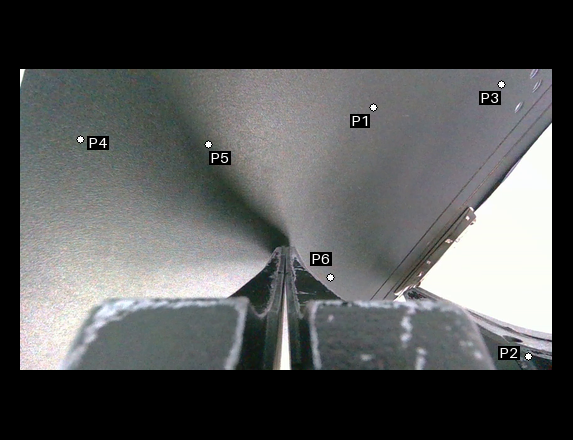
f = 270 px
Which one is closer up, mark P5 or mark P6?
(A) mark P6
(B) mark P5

B

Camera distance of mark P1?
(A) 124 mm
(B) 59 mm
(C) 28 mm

A

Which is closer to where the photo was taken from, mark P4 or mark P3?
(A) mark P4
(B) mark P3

A

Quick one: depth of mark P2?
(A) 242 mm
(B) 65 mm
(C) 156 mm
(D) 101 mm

C

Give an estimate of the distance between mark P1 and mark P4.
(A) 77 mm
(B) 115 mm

B

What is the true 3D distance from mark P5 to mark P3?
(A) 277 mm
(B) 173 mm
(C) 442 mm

B

